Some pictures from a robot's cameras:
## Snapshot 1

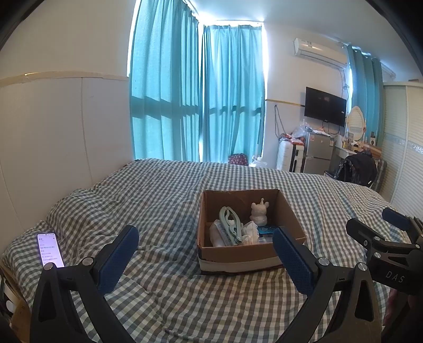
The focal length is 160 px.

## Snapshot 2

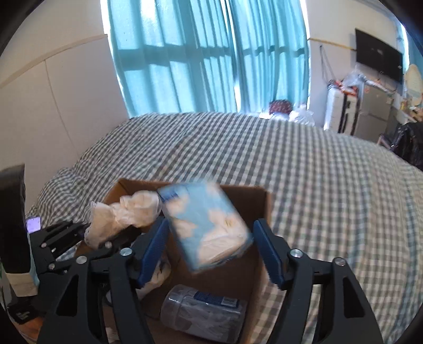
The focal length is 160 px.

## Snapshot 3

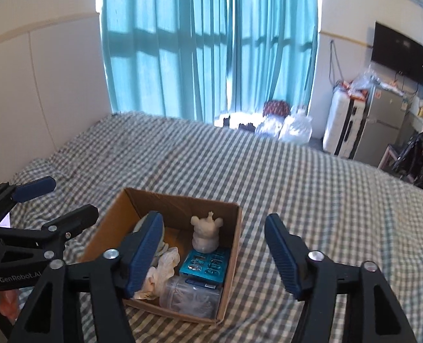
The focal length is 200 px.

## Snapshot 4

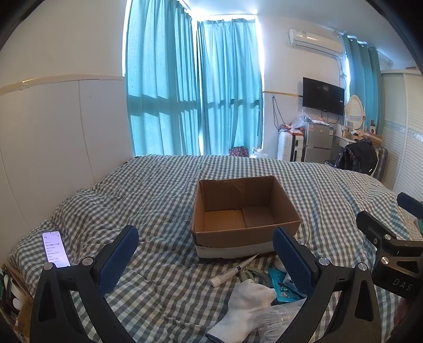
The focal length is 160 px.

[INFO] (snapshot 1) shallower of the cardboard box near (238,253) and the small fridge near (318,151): The cardboard box.
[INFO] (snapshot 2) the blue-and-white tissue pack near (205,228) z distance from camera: 104 mm.
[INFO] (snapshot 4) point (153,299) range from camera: 240 mm.
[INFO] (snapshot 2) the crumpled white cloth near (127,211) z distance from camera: 155 mm.
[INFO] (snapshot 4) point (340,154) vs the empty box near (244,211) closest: The empty box near (244,211).
